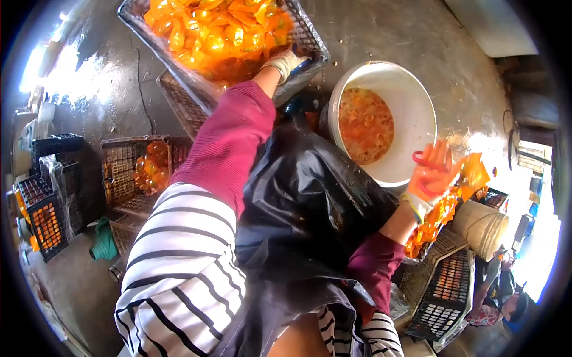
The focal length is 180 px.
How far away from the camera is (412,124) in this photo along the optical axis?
464 mm

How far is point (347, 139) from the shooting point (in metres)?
0.587

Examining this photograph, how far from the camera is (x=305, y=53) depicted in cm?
40.8

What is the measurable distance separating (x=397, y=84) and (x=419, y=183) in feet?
1.074

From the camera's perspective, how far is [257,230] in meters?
0.340

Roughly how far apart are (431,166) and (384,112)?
0.327 m

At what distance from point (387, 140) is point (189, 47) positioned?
674mm

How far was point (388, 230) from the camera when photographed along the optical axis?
29.6 centimetres

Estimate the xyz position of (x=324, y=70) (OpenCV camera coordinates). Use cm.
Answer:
(15.3, -42.9, 66.7)

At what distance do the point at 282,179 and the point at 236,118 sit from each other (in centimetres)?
12.8

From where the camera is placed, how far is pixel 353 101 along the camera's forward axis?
0.566 meters

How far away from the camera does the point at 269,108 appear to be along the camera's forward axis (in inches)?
11.20

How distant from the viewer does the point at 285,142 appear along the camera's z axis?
0.304 metres

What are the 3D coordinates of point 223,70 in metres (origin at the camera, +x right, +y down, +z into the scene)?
(-0.170, -0.275, 0.412)

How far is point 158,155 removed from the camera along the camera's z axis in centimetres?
63.6

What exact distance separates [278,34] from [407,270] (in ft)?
4.330

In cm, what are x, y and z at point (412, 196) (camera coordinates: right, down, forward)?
(22.9, 4.2, 27.9)
